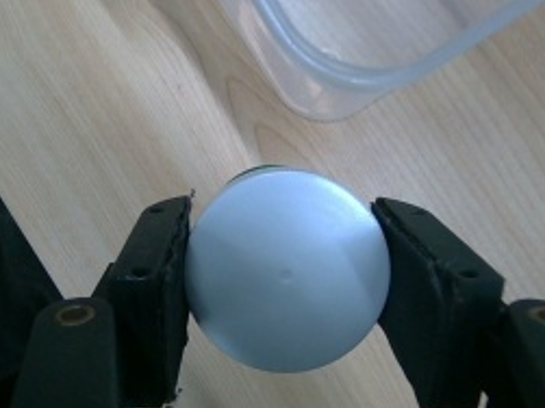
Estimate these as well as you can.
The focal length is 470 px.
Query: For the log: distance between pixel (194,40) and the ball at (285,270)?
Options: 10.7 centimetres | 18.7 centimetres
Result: 18.7 centimetres
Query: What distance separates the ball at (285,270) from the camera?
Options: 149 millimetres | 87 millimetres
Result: 87 millimetres
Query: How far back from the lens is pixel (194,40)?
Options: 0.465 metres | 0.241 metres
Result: 0.241 metres
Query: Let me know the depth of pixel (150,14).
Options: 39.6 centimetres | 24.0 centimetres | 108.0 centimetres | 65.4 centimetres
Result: 24.0 centimetres
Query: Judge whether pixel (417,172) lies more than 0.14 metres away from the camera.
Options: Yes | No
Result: Yes
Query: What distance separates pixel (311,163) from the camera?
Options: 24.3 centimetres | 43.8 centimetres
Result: 24.3 centimetres
